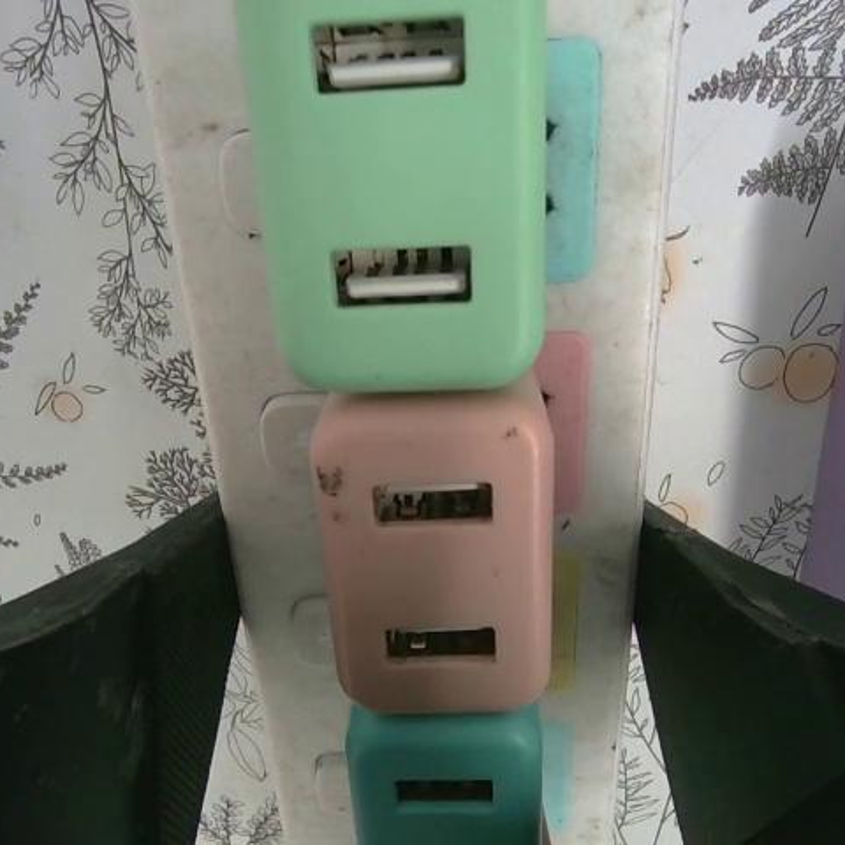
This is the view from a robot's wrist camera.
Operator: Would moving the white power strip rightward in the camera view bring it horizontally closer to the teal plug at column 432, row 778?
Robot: yes
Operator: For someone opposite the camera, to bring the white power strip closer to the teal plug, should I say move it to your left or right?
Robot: left
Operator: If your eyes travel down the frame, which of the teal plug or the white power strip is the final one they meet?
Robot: the teal plug
